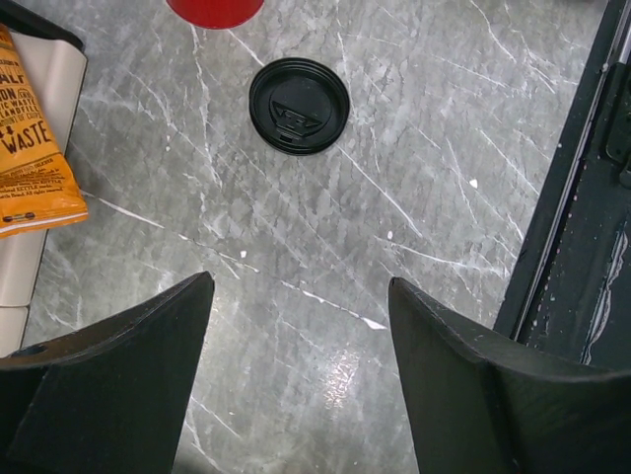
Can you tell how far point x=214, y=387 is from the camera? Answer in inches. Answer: 13.5 in.
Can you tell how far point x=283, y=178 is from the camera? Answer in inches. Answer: 14.7 in.
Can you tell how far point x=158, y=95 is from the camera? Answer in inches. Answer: 14.4 in.
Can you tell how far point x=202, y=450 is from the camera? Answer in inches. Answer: 13.3 in.
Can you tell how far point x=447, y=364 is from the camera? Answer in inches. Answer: 3.4 in.
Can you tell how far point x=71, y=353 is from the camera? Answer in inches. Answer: 2.9 in.
